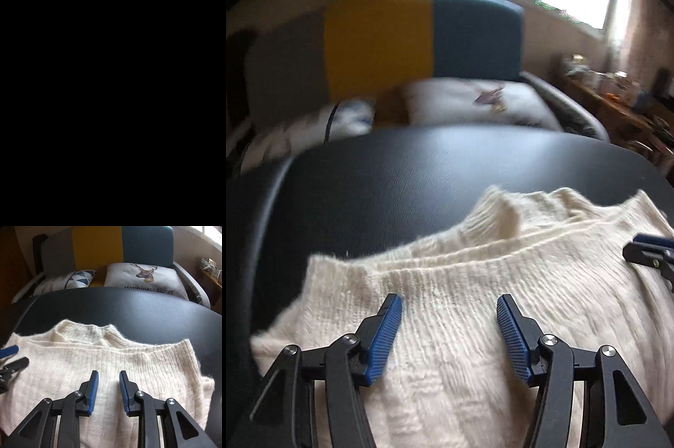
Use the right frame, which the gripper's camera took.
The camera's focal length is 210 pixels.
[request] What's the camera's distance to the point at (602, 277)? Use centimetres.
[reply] 13.8
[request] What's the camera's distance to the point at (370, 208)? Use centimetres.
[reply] 20.0
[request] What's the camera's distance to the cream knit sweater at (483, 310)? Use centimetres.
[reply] 12.3
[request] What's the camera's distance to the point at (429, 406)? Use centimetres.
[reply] 8.0
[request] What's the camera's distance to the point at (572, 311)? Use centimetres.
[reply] 11.9
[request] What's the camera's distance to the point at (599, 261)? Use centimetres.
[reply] 15.0
